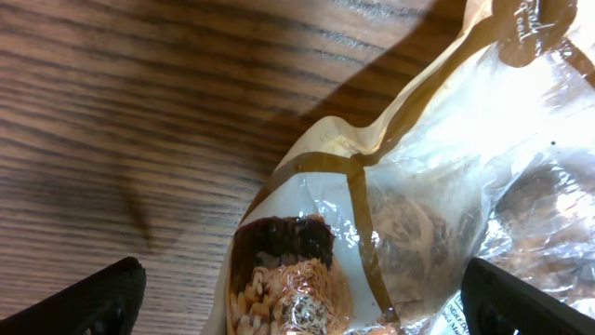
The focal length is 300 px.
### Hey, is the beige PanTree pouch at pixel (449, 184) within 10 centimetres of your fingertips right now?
yes

